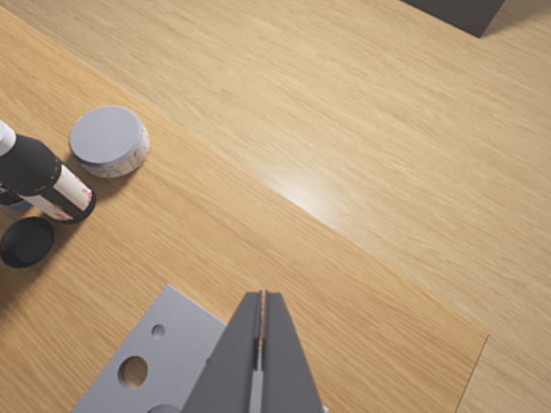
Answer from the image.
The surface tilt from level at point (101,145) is 0°.
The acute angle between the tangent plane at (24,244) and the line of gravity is 90°.
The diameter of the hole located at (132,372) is 2.8 cm.
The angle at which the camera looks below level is 69°.
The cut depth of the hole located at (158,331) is 0.7 cm.
